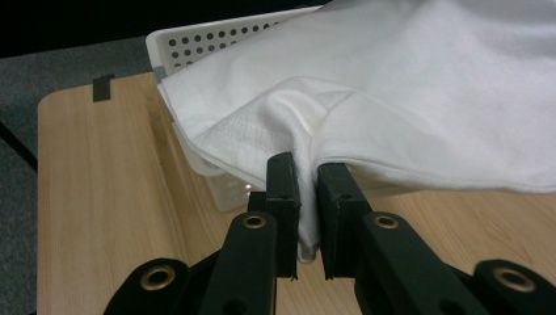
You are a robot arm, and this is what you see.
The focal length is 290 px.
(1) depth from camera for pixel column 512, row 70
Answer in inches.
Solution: 6.2 inches
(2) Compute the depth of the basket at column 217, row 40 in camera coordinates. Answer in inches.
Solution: 13.9 inches
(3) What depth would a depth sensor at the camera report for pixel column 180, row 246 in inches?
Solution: 10.2 inches
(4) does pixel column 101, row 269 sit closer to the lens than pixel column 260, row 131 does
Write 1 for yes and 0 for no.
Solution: 0
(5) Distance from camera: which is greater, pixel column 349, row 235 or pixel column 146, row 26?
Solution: pixel column 146, row 26
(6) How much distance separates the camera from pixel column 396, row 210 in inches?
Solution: 11.7 inches
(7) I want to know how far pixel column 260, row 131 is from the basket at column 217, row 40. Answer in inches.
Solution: 10.7 inches
